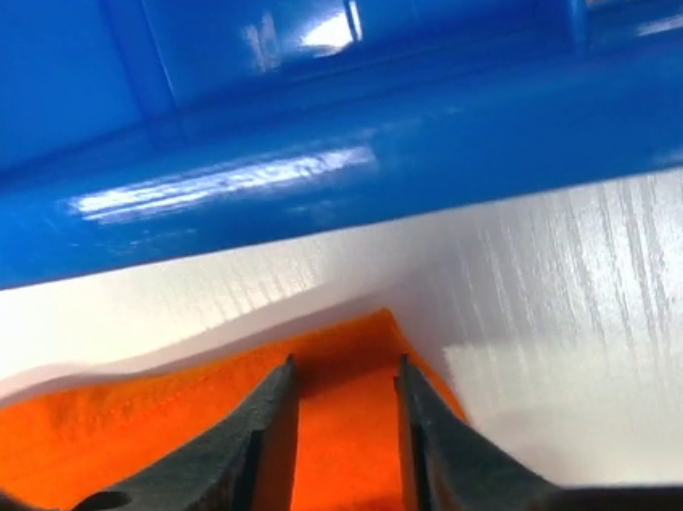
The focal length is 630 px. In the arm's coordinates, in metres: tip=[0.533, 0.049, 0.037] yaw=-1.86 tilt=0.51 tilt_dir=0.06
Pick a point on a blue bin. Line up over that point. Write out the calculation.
Blue bin: at (102, 85)
Going straight down, the gripper lands at: (358, 352)
Gap right in the image ≈ -0.043 m
Gap up in the image ≈ 0.067 m
Image right, in the arm's axes = (cos(yaw), sin(yaw)) = (cos(-1.86), sin(-1.86)) = (-0.285, -0.958)
Image up, in the arm's axes = (-sin(yaw), cos(yaw)) = (0.958, -0.285)
Move = gap right * image right + gap up * image up = -0.043 * (-0.285, -0.958) + 0.067 * (0.958, -0.285) = (0.076, 0.022) m
Target = tip + move = (0.533, 0.049) + (0.076, 0.022) = (0.609, 0.071) m
Length of the move = sqrt(0.076^2 + 0.022^2) = 0.079 m
Lined up before the move (within 0.02 m)? 0.079 >= 0.02, so no
